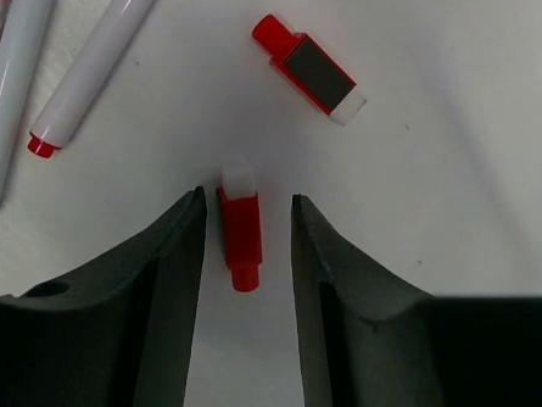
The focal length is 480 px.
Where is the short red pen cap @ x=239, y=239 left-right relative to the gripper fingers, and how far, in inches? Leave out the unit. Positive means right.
-0.1
